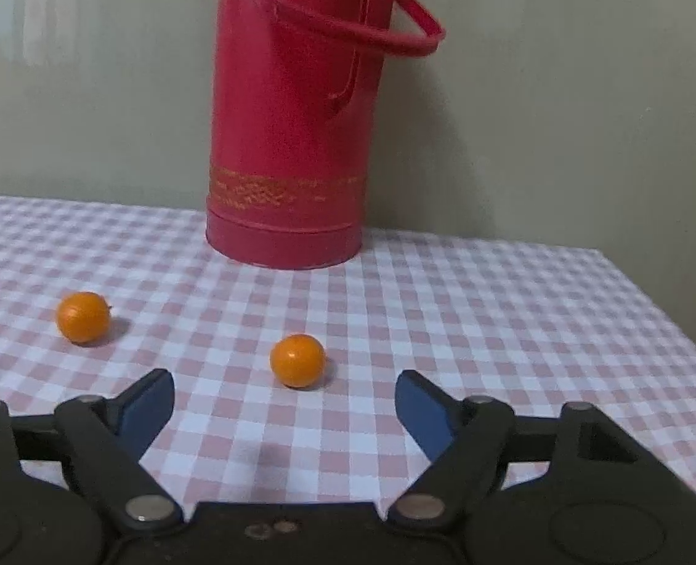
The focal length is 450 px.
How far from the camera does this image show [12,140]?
46.5 cm

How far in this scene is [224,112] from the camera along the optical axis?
0.357 m

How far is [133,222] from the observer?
435 millimetres

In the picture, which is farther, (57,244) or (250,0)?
(57,244)

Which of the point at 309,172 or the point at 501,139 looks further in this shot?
the point at 501,139

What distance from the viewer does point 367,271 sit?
0.405 m

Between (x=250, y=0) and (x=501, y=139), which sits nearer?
(x=250, y=0)

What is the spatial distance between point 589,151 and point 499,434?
0.526m

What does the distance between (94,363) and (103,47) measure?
39.2 cm

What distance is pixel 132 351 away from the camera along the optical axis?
0.260 metres

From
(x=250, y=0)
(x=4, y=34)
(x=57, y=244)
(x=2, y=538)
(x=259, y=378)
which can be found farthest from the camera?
(x=4, y=34)

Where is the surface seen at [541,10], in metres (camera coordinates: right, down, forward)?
(0.231, -0.302, 0.421)

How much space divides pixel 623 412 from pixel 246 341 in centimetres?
26.3

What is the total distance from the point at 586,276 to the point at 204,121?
1.507 feet

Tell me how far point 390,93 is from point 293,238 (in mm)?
207

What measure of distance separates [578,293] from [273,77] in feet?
1.135

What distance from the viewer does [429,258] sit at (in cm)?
44.5

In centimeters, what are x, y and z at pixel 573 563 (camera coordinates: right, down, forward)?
(3.0, 3.5, 4.5)

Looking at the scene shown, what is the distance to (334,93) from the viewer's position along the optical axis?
0.330m

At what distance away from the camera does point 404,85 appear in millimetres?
459

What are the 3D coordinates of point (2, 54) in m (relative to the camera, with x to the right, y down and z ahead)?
(-0.436, -0.297, 0.411)

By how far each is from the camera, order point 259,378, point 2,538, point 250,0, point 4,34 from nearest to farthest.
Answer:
1. point 2,538
2. point 259,378
3. point 250,0
4. point 4,34

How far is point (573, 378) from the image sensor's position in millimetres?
296
